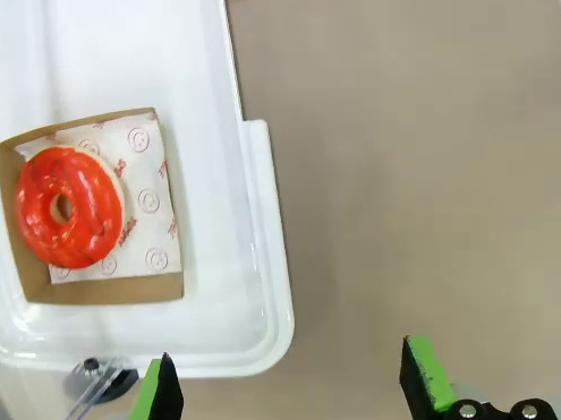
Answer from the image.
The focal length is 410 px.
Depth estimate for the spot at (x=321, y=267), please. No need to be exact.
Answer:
The spot at (x=321, y=267) sits about 12 in away.
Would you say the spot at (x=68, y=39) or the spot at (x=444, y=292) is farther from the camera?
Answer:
That would be the spot at (x=444, y=292).
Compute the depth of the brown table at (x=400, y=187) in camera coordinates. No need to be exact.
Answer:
11 in or so.
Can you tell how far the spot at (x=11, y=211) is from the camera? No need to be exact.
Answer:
10 in from the camera.
